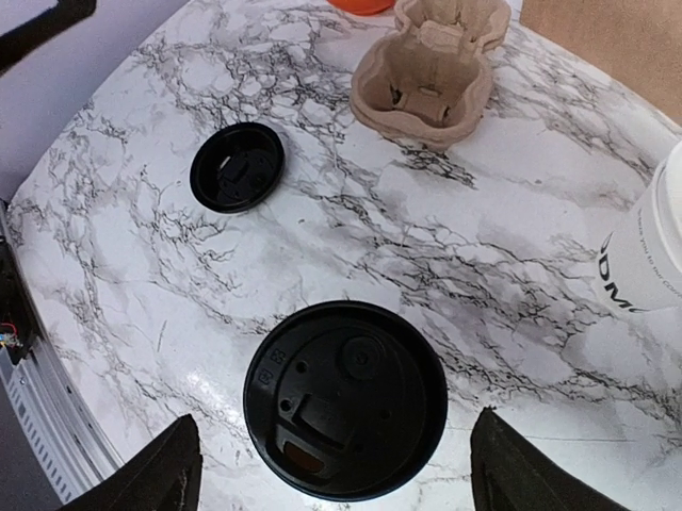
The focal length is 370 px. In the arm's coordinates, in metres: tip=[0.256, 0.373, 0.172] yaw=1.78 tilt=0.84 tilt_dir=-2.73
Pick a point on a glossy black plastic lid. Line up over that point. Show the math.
Glossy black plastic lid: pixel (346, 391)
Going straight down, the gripper lands at: (359, 424)
Offset right in the picture: about -0.005 m
Offset up in the picture: about 0.013 m
Picture right, in the arm's axes = (cos(yaw), sin(yaw)) = (cos(1.78), sin(1.78)) = (-0.208, 0.978)
Picture up, in the arm's axes = (-sin(yaw), cos(yaw)) = (-0.978, -0.208)
Move = offset right * picture right + offset up * picture up = -0.005 * (-0.208, 0.978) + 0.013 * (-0.978, -0.208) = (-0.012, -0.008) m
New position = tip + move = (0.256, 0.373) + (-0.012, -0.008) = (0.244, 0.365) m
Distance to move = sqrt((-0.012)^2 + (-0.008)^2) = 0.014 m
Lined up to begin with (within 0.02 m)? 0.014 < 0.02, so yes
